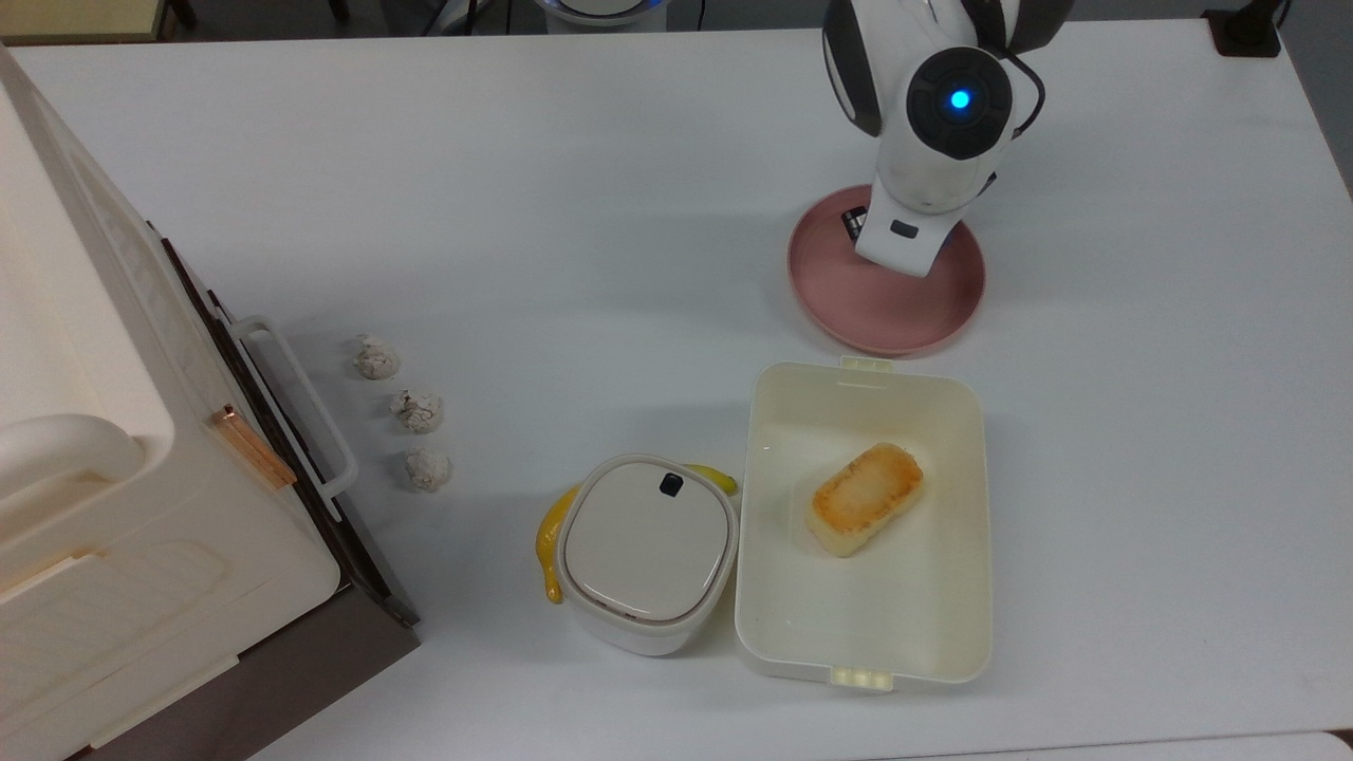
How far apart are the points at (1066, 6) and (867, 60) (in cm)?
14.6
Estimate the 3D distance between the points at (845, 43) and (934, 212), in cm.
15.5
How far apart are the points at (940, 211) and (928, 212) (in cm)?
0.9
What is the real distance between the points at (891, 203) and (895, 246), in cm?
3.5
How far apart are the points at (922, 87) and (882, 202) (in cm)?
15.0
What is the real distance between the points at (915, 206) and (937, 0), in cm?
15.4
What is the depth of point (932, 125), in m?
0.624
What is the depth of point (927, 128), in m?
0.626
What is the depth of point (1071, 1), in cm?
67.7
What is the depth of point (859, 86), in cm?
68.0
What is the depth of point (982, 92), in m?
0.619
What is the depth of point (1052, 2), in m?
0.659
